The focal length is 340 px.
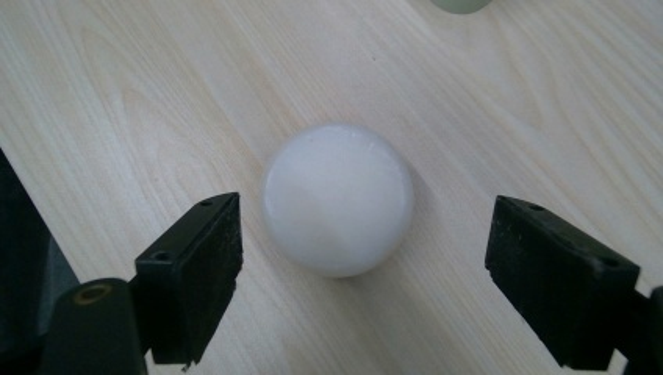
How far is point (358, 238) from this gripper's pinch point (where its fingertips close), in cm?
2.5

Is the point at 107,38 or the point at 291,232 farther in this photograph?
the point at 107,38

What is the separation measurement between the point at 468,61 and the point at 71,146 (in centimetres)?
21.3

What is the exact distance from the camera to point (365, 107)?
0.177m

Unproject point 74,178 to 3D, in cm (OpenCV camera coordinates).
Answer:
(-13.1, -0.5, 17.2)

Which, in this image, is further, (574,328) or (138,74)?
(138,74)

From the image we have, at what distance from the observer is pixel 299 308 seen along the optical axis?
162mm

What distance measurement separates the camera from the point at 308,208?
0.135 meters

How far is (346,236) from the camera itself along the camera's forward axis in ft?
0.440

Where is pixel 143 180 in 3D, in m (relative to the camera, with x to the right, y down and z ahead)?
(-0.095, -0.004, 0.172)

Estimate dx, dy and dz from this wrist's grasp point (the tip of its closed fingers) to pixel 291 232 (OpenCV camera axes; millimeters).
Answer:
(-24, 9, 23)

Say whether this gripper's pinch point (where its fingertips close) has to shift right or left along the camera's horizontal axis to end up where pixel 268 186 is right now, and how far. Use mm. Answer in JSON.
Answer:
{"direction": "left", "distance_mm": 34}

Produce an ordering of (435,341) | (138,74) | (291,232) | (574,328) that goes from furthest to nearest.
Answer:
(138,74), (435,341), (291,232), (574,328)

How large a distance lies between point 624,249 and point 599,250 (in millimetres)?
136

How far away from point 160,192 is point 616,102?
0.791 feet

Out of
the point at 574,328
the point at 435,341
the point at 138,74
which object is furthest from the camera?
the point at 138,74

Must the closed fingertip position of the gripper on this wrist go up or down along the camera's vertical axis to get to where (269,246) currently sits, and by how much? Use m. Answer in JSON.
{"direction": "down", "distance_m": 0.020}

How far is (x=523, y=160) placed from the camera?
17.2 centimetres

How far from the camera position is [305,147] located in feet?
0.455

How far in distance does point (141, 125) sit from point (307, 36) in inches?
3.91

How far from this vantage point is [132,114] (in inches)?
6.95

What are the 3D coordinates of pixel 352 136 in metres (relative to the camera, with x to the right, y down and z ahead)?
(0.009, -0.021, 0.140)

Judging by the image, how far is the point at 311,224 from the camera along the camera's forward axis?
5.31 inches

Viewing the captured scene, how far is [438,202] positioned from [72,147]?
189 mm

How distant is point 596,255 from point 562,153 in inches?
5.16

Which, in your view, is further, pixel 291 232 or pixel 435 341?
pixel 435 341

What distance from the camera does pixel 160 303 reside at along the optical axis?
6.5 cm
